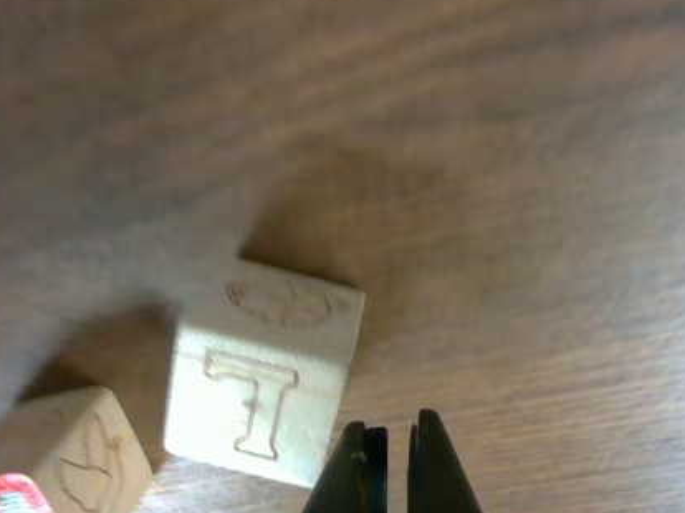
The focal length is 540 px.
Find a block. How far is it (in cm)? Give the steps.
Pixel: (268, 333)
Opposite edges: (233, 469), (282, 270)
Apparent size = sqrt((282 - 233)^2 + (469 - 270)^2) = 205 px
Physical size ≈ 4.1 cm
Depth = focal length * physical size / apparent size = 540 * 4.1 / 205 = 10.8 cm
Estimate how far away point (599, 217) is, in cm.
10.9
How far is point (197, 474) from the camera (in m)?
0.140
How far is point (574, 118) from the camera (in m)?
0.102
